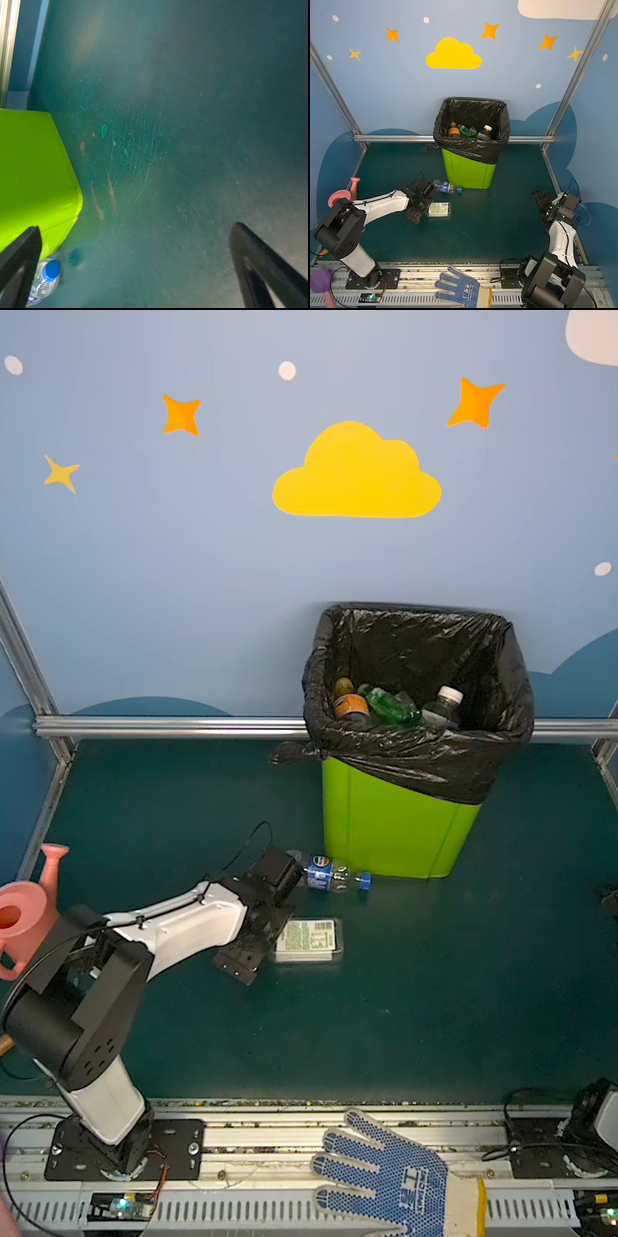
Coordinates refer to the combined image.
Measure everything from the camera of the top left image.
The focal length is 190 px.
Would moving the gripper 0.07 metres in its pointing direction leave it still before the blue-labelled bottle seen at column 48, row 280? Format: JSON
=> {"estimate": true}
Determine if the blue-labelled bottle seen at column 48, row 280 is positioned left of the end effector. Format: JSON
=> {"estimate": true}
